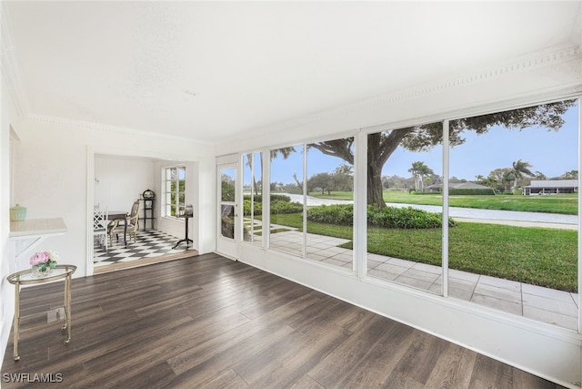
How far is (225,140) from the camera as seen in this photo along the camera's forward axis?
17.2 ft

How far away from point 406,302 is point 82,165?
504 cm

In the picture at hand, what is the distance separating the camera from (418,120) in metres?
2.68

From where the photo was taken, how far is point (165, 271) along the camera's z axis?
169 inches

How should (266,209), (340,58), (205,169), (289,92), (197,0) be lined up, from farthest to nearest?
(205,169), (266,209), (289,92), (340,58), (197,0)

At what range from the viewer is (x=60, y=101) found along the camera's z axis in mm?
3037

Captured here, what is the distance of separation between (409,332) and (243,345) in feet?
5.42

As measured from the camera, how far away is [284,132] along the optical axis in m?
4.07

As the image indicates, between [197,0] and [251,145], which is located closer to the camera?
[197,0]

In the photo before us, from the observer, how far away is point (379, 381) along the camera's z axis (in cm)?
188

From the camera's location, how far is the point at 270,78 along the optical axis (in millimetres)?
2434

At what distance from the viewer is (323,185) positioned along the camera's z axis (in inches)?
145

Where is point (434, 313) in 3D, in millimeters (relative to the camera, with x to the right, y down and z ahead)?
(1437, 1195, 2504)

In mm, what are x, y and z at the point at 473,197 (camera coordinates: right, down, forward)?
(1801, 27, 2465)

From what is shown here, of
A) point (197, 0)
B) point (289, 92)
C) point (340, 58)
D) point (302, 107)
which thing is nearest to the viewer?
point (197, 0)

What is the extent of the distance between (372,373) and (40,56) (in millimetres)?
3669

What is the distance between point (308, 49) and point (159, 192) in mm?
7458

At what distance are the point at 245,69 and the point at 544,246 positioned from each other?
3008mm

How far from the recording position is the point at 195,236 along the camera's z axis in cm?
552

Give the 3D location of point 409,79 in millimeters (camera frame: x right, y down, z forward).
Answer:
(1155, -1116, 2430)

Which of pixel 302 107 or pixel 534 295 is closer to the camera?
pixel 534 295

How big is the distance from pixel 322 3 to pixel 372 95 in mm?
1561
